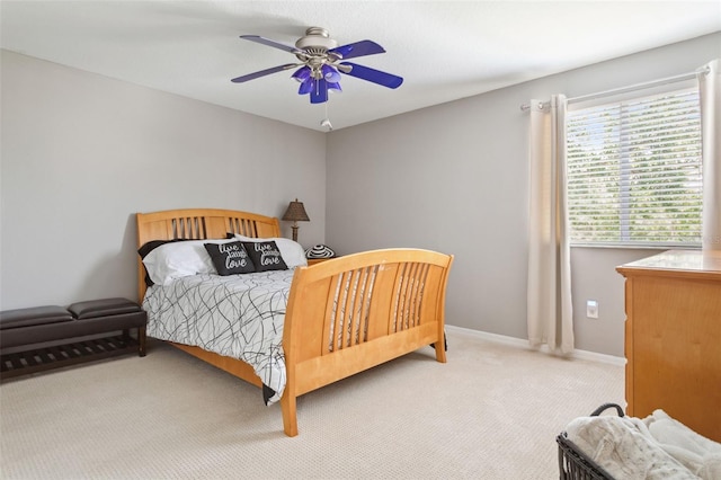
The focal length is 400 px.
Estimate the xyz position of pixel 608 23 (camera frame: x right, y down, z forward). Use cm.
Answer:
(158, -138, 253)

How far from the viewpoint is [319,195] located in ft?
17.5

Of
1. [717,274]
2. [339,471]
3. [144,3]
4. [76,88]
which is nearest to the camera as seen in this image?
[717,274]

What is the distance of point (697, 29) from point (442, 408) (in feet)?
9.73

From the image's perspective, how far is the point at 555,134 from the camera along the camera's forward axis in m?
3.25

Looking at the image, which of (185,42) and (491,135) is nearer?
(185,42)

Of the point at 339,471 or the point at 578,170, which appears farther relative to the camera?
the point at 578,170

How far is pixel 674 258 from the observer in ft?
5.93

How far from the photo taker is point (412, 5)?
7.63ft

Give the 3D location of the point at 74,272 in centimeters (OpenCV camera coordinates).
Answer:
(-238, 27, 333)

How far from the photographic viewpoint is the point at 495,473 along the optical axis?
1.70 m

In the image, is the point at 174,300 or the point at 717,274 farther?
the point at 174,300

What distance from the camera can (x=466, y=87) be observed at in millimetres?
3672

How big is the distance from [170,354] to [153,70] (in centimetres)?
237

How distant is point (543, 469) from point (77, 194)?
381 cm

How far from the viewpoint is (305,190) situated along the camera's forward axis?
516 centimetres

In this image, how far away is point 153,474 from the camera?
169cm

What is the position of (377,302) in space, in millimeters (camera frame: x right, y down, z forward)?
(114, 410, 2617)

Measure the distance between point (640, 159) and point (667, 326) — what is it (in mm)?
2154

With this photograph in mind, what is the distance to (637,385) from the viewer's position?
1.39m

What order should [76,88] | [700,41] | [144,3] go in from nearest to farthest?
[144,3] < [700,41] < [76,88]

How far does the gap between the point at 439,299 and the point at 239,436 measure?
177 cm

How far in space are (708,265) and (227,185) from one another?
403 cm
